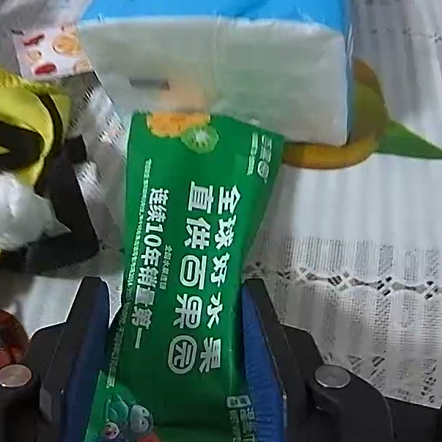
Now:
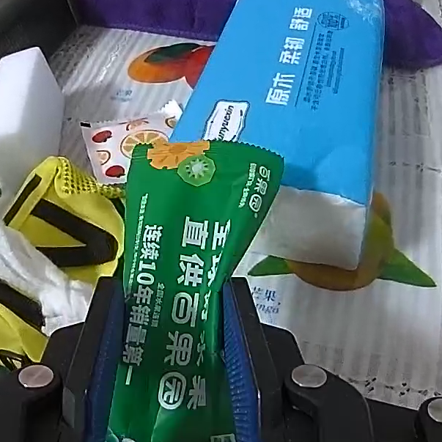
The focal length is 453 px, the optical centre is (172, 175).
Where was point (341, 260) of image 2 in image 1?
[325, 130]
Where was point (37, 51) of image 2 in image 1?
out of view
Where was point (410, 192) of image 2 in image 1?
[400, 58]
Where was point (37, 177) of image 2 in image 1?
out of view
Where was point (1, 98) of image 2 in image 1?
out of view
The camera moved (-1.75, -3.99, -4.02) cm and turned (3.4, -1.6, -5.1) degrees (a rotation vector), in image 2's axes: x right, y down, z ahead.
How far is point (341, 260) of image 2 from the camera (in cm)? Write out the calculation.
In image 1: (325, 130)
Lens distortion: too large to triangulate
Depth: about 19.1 cm
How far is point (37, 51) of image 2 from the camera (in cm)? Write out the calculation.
In image 1: out of view, so can't triangulate
Depth: about 27.1 cm
